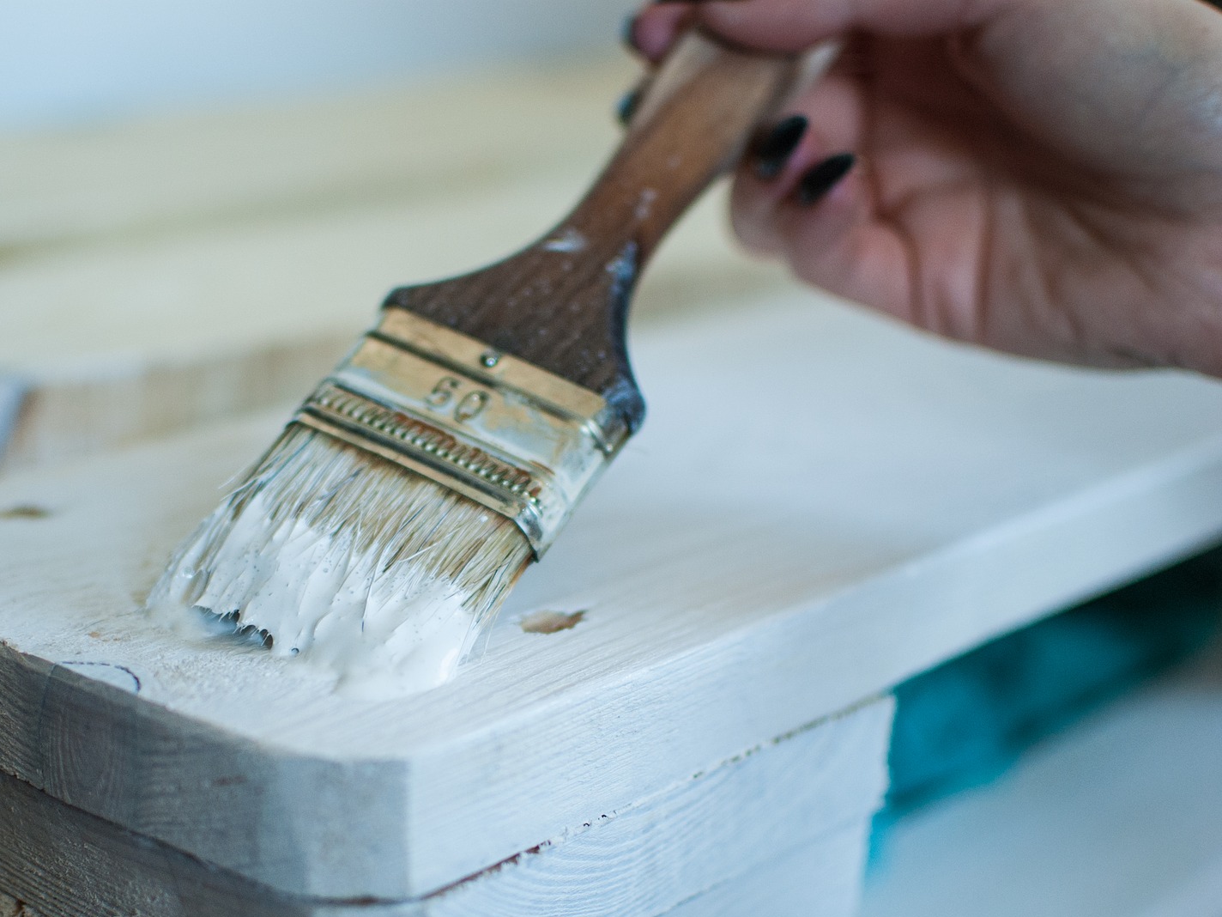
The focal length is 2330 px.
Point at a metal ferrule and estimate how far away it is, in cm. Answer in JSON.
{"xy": [469, 421], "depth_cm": 49.0}
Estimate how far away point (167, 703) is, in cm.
43.6
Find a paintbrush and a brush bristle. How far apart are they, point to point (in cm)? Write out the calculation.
Paintbrush: at (471, 413), depth ≈ 49.2 cm
Brush bristle: at (351, 564), depth ≈ 46.9 cm
Gap across the image ≈ 4.0 cm
Depth gap = 49.2 - 46.9 = 2.3 cm
Total distance = √(gap across the image² + depth gap²) = √(4.0² + 2.3²) = 4.6 cm
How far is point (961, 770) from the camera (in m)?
0.758
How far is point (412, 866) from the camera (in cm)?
42.5
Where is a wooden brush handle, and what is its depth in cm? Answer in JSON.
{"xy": [621, 220], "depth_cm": 55.1}
